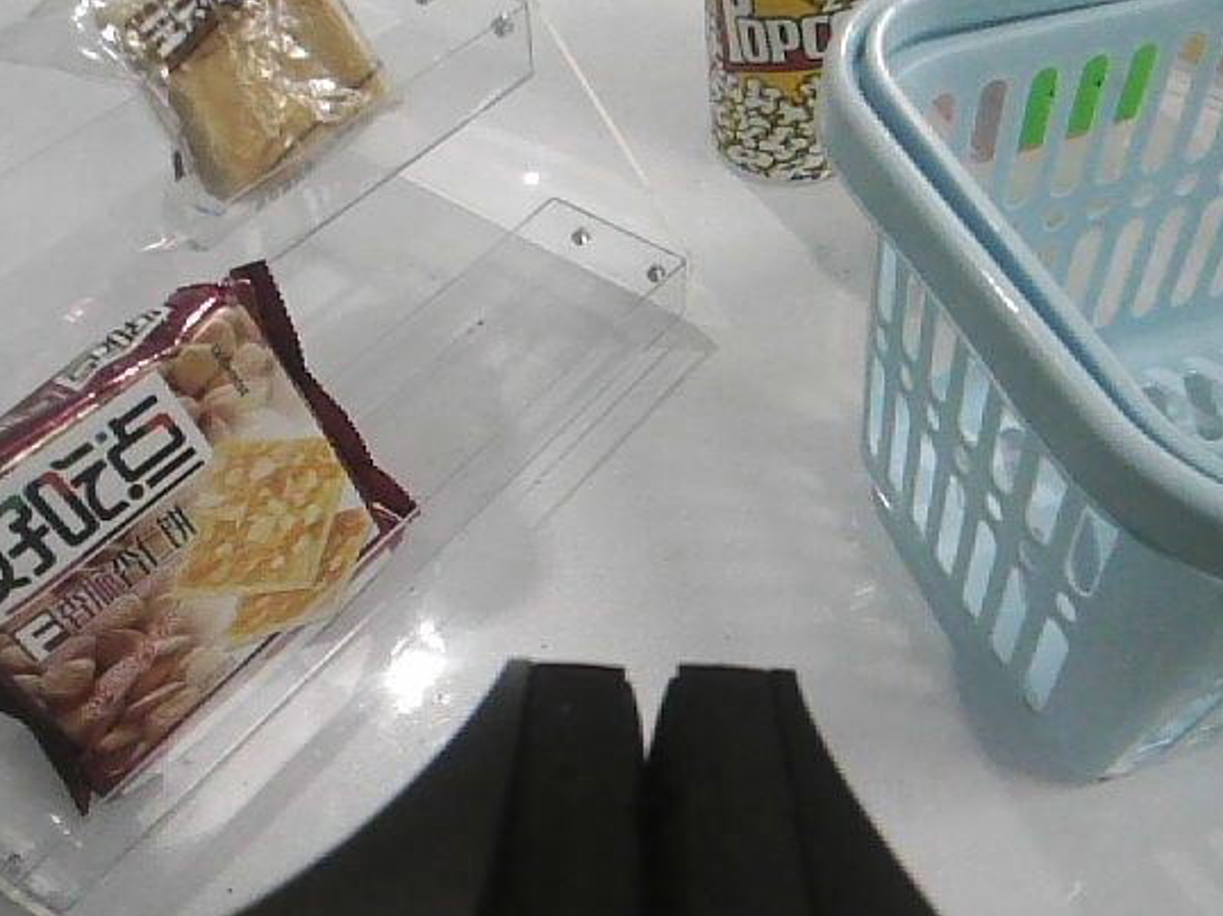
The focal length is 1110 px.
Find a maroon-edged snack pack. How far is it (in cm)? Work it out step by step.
Pixel: (178, 508)
Endpoints: (44, 385), (256, 649)
Size in the image = sqrt((256 - 44)^2 + (649 - 385)^2) = 339 px
Physical size ≈ 11.0 cm
Depth = focal length * physical size / size in the image = 1110 * 11.0 / 339 = 36.0 cm
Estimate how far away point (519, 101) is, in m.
0.633
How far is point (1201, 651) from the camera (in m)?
0.285
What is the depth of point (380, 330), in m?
0.522
